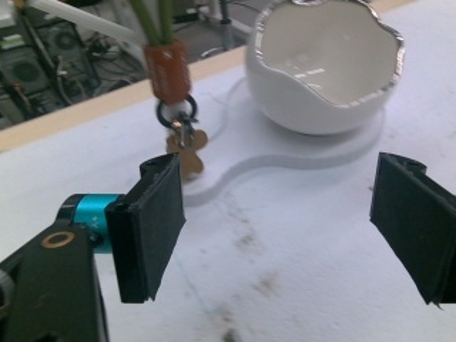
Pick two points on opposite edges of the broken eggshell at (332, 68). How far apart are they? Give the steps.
True size ≈ 12.3 cm
Endpoints: (250, 35), (391, 92)
Size in pixels = √((391 − 250)² + (92 − 35)²) = 152 px
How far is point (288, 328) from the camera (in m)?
0.20
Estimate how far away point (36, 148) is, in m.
0.32
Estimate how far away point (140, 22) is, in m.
0.18
